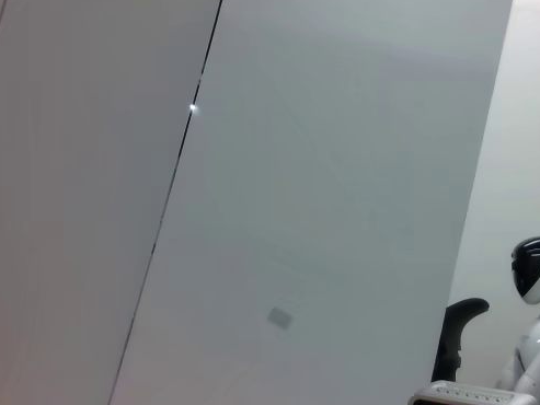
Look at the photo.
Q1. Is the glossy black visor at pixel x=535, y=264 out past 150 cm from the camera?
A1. yes

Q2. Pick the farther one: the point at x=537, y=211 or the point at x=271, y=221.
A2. the point at x=537, y=211

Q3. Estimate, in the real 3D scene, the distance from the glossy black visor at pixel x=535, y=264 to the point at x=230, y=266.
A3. 144.5 cm

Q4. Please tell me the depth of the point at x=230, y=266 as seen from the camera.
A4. 91.1 cm

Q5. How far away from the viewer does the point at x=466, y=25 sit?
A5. 92.3 cm

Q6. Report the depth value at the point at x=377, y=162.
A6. 90.6 cm

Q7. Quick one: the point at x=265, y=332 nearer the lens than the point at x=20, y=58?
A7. no

